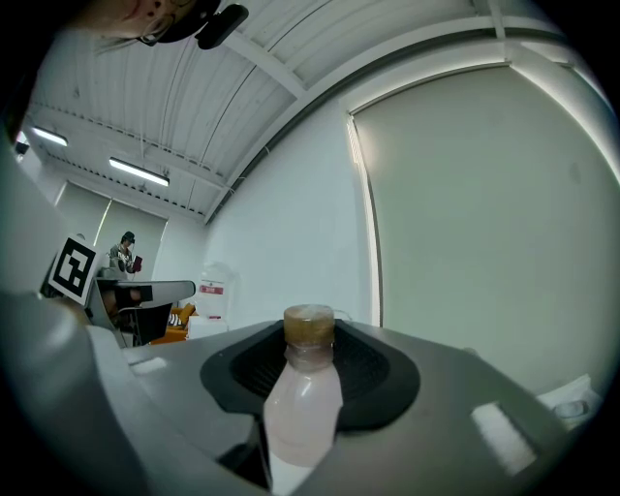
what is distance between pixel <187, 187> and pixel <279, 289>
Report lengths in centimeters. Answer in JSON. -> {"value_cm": 313.0}
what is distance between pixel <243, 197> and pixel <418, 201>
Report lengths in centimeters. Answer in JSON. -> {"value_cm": 180.9}
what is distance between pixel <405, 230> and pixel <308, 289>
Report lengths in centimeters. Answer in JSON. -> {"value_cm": 47.5}
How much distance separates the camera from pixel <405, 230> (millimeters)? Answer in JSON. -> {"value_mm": 555}
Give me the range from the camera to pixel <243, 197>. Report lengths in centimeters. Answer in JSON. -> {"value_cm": 169.5}
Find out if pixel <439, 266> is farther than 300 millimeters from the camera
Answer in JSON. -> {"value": true}
